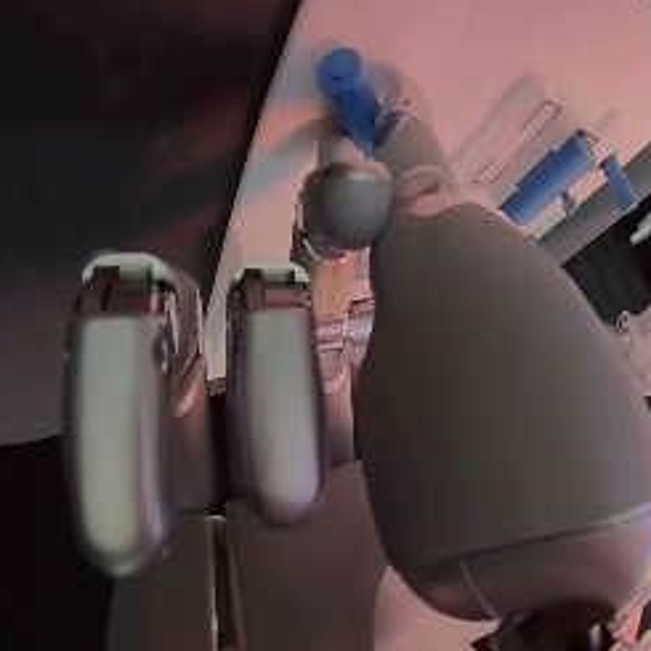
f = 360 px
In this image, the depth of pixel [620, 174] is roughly 20.8 centimeters.
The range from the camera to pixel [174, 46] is 8.2 centimeters.
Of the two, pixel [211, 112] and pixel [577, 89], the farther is pixel [577, 89].
